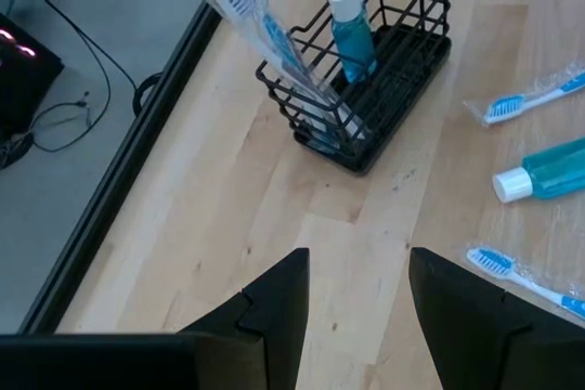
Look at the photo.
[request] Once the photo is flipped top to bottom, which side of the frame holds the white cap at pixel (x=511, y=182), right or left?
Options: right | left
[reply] right
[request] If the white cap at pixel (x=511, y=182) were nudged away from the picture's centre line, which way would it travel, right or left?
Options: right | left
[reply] right
